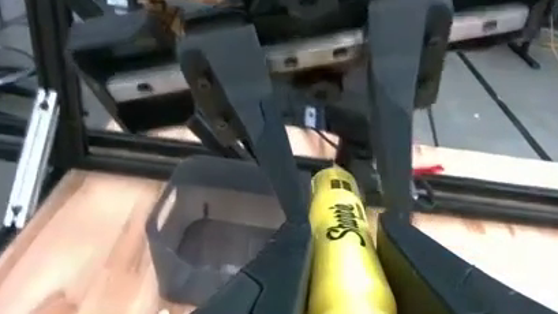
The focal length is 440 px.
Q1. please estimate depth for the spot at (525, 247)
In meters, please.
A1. 0.539 m.

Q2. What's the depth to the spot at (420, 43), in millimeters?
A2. 149 mm.

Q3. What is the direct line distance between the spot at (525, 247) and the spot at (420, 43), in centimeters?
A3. 49.6 cm.

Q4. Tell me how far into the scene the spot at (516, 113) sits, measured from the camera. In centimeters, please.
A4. 301.5 cm.

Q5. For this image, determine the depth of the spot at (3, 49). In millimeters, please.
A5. 2655 mm.

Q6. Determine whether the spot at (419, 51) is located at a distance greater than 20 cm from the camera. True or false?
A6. False.

